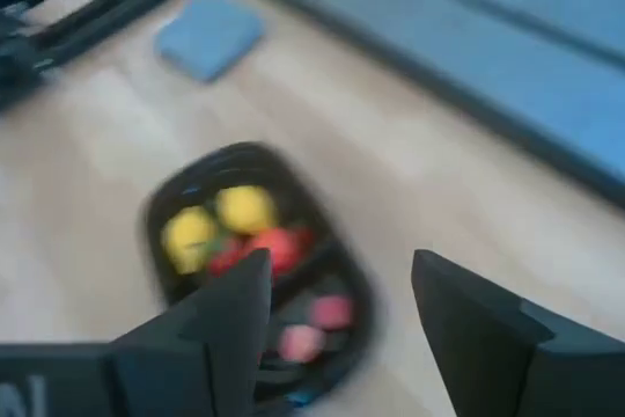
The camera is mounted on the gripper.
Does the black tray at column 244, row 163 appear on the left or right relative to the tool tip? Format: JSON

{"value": "left"}

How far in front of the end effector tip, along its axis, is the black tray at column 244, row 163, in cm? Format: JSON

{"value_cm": 27.9}

